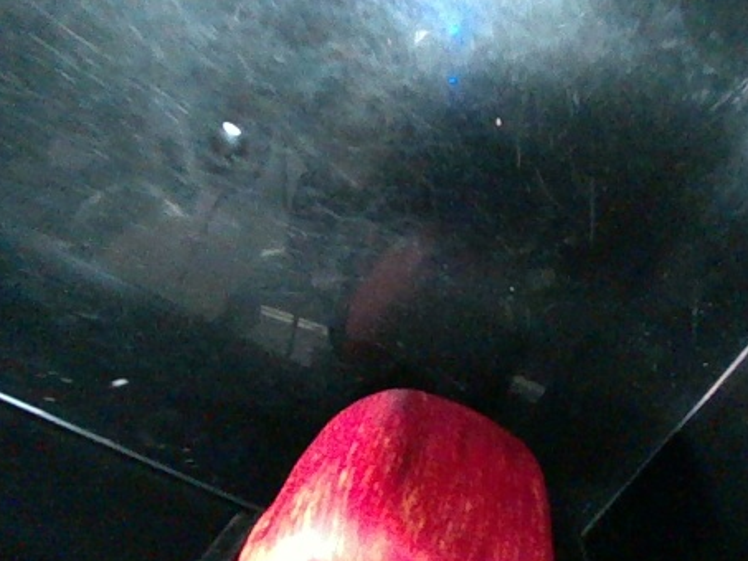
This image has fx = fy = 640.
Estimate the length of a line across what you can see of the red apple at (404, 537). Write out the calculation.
Actual size ≈ 6.1 cm
Edge pixels: (248, 537), (552, 537)
Size in the image = 552 − 248 = 304 px
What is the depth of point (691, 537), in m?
0.176
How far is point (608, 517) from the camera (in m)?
0.207
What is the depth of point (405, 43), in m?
0.153
